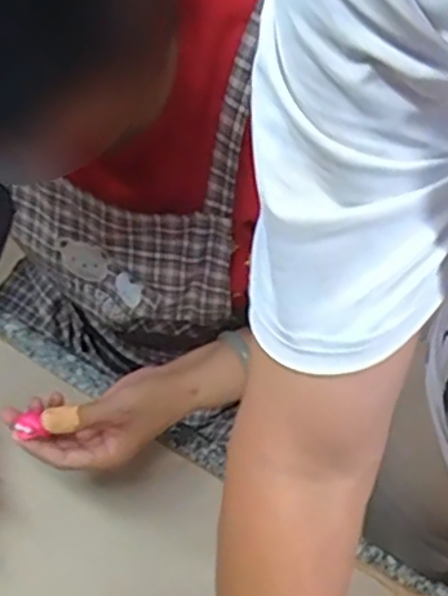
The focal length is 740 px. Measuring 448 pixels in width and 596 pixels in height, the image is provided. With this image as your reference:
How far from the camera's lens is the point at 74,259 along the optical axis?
2.264 ft

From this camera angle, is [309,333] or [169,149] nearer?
[309,333]

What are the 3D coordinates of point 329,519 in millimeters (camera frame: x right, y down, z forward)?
(52, 109, 351)

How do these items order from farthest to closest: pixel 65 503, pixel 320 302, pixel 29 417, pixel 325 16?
1. pixel 65 503
2. pixel 29 417
3. pixel 320 302
4. pixel 325 16

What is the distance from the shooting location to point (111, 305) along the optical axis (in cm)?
69.6

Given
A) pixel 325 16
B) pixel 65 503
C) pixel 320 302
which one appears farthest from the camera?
pixel 65 503

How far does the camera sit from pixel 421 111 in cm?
24.5

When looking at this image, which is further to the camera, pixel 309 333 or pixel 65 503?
pixel 65 503

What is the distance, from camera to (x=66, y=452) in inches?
23.28

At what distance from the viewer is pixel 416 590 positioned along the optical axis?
0.590 metres

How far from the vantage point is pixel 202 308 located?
65.5cm

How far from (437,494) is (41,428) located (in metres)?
0.328

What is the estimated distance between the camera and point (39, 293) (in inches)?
33.39

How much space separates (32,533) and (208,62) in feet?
1.336

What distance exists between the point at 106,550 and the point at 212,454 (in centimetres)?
12.5

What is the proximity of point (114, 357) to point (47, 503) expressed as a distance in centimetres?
20.6

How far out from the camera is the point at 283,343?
0.307 m

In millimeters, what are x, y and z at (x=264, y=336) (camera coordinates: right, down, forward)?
(18, 17, 318)

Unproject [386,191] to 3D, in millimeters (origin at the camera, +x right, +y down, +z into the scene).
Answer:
(57, -36, 261)

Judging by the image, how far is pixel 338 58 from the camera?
24.9cm

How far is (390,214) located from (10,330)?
551 millimetres

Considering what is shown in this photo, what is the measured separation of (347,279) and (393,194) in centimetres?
3.6

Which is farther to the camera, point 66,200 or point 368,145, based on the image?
point 66,200
